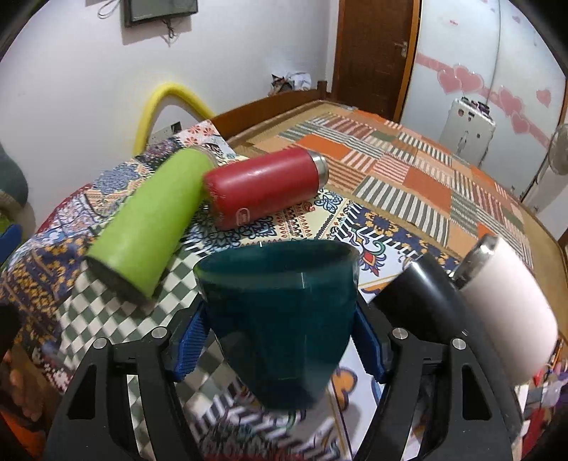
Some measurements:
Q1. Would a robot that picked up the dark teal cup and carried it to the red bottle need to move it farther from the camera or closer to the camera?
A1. farther

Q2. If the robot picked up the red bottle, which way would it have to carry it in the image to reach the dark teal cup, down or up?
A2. down

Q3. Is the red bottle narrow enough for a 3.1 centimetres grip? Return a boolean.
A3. false

